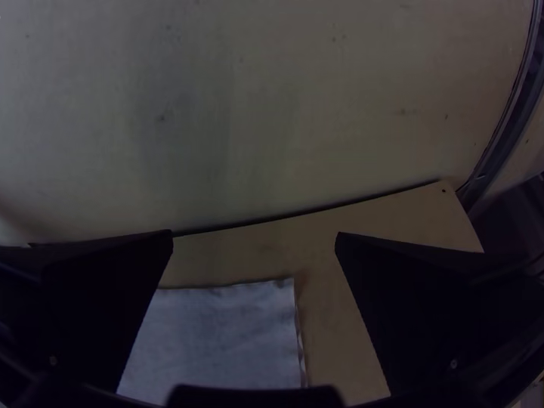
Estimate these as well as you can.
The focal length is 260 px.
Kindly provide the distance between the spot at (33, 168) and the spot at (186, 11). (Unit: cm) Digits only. 28.4
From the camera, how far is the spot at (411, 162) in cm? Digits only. 33.1
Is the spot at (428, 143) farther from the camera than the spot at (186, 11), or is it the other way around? spot at (428, 143)
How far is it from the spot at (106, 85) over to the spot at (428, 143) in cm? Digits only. 38.6
